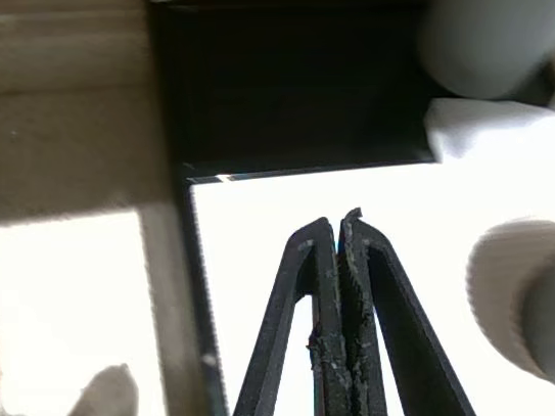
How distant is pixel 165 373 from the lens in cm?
31.8

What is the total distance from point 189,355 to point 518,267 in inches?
6.36

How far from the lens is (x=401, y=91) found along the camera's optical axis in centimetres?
34.9

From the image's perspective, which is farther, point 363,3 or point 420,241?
point 363,3

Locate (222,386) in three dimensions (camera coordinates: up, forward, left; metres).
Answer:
(-0.071, 0.259, 0.022)

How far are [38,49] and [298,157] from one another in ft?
0.55

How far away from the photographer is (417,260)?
0.964 feet

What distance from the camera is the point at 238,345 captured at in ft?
0.86

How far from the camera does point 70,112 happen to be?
38.5cm

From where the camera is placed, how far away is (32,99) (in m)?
0.39

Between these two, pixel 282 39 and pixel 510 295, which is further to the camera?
pixel 282 39

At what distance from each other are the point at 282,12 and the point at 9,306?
0.21 metres

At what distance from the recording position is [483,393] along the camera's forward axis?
0.27 m

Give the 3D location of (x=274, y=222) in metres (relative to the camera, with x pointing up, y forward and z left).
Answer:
(-0.007, 0.293, 0.001)

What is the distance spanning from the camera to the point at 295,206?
299mm

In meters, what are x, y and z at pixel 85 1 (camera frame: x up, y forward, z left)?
(0.113, 0.380, 0.106)

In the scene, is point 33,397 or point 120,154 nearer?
point 33,397

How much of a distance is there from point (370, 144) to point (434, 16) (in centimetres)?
8.1

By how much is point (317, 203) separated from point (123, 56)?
0.16 metres

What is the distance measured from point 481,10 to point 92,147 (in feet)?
0.70

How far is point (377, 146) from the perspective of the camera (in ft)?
1.06
